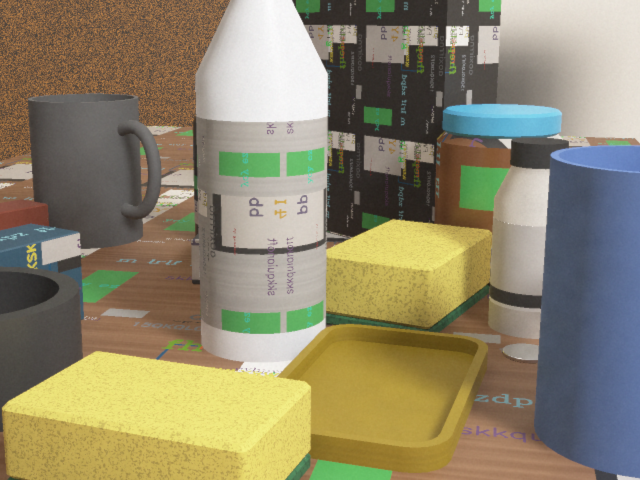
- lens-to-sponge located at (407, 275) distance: 510 mm
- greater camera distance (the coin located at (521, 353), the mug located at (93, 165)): the mug
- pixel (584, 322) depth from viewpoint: 363 mm
